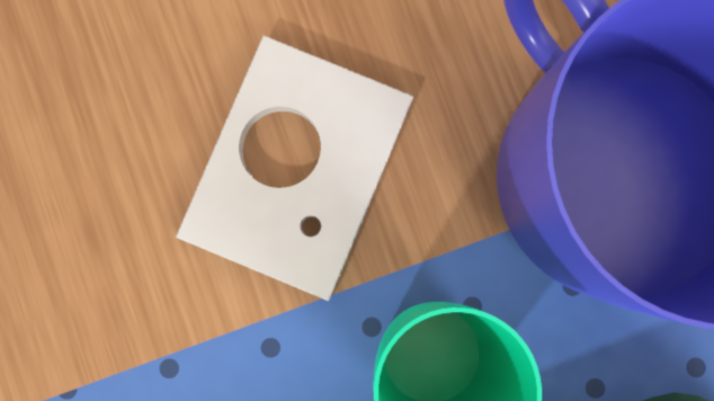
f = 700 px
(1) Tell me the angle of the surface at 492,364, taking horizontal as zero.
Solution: 85°
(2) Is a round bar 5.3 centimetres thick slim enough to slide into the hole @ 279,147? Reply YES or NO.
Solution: NO
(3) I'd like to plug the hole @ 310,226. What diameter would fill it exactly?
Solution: 0.8 centimetres
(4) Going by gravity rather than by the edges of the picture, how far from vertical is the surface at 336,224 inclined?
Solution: 90°
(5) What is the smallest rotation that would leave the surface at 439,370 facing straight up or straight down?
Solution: 0°
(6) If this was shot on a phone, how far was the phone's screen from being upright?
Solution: 86°
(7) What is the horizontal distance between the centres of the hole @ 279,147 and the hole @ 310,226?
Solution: 3.2 centimetres
